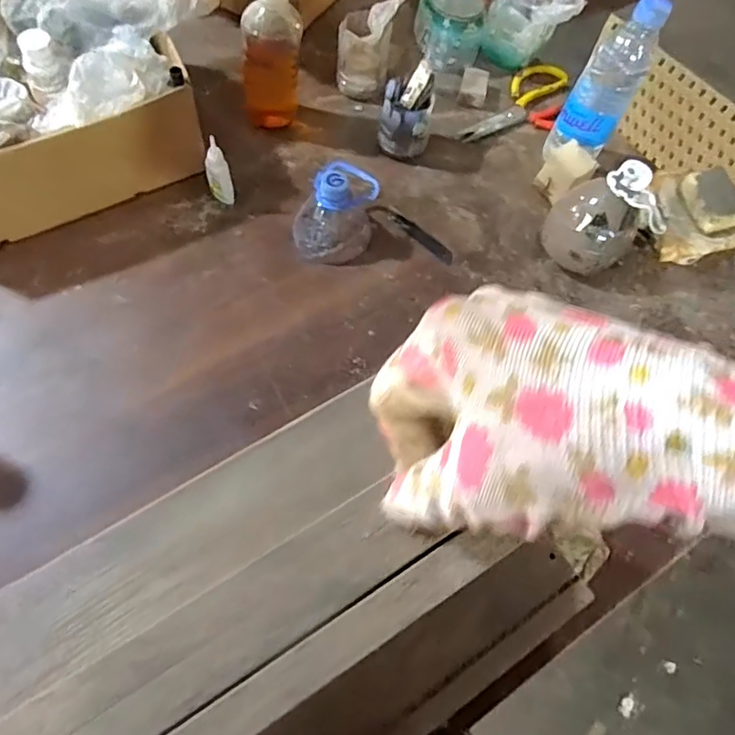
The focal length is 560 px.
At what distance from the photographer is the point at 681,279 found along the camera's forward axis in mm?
651

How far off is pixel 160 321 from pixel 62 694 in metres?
0.44

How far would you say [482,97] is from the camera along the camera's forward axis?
0.73m

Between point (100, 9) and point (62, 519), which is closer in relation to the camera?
point (62, 519)

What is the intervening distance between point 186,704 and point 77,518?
0.39 m

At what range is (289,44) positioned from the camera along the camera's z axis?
23.72 inches

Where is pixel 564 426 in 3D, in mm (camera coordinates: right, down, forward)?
(50, 14, 143)

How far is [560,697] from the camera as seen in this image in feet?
3.79

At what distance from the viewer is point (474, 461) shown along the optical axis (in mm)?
158

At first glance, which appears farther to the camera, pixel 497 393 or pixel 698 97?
pixel 698 97

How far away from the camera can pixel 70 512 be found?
0.51m

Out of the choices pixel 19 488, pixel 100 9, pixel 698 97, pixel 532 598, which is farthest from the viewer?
pixel 698 97

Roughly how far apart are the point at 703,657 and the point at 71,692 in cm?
136.0

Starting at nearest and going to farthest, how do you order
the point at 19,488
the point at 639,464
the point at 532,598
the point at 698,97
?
the point at 639,464 < the point at 532,598 < the point at 19,488 < the point at 698,97

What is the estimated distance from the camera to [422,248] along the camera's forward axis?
65.1 centimetres

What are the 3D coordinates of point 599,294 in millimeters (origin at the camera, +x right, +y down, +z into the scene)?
(264, -85, 637)

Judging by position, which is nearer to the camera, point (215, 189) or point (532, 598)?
point (532, 598)

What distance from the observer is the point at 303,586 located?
20.3 cm

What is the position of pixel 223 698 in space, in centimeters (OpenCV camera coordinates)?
(-4.7, 10.7, 18.7)

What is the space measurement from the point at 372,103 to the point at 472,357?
2.233 feet

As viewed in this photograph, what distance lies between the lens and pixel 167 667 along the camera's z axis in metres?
0.19

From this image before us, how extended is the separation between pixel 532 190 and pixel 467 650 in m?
0.53

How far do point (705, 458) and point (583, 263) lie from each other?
52.1 cm
